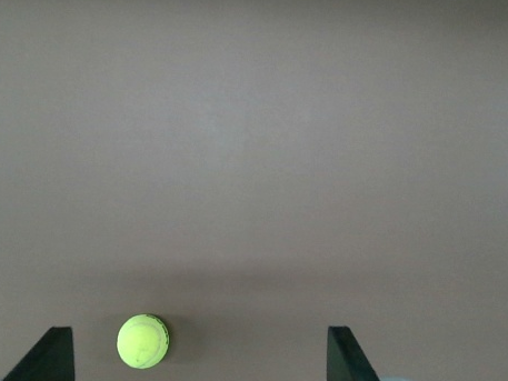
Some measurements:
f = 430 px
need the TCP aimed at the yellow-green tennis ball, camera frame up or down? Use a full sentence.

In the wrist camera frame, the gripper points at the yellow-green tennis ball by going down.

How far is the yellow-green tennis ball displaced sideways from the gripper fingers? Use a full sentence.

Compared with the fingertips, the yellow-green tennis ball sits off to the side by 10.0 centimetres left.

